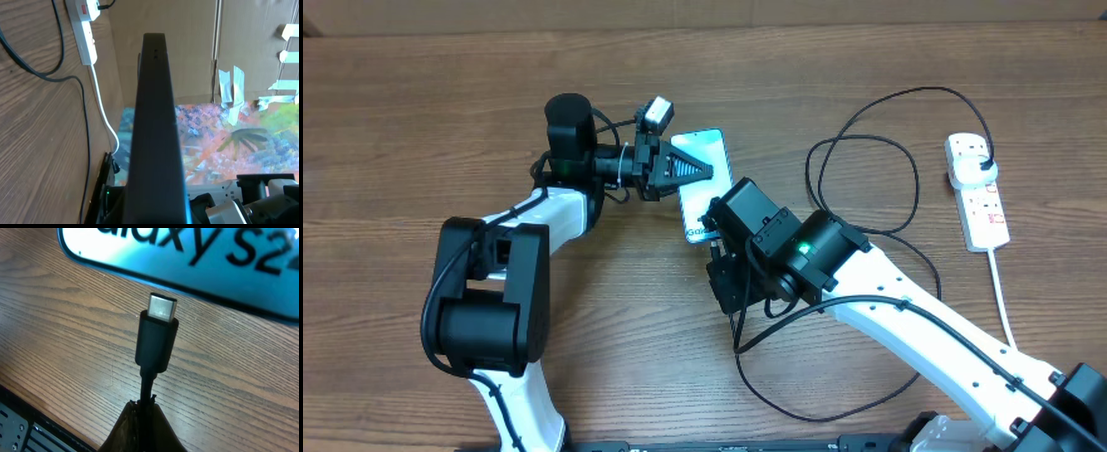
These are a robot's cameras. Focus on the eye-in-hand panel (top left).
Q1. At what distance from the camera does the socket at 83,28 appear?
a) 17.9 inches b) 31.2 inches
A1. a) 17.9 inches

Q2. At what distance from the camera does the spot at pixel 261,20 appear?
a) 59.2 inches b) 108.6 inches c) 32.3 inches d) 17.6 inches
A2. c) 32.3 inches

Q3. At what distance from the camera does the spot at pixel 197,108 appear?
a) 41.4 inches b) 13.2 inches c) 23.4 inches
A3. a) 41.4 inches

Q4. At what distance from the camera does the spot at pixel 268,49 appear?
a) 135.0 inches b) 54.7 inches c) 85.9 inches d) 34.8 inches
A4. d) 34.8 inches

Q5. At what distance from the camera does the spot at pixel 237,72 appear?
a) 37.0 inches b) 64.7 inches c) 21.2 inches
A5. a) 37.0 inches

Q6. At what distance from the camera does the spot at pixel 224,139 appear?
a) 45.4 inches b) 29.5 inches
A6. a) 45.4 inches

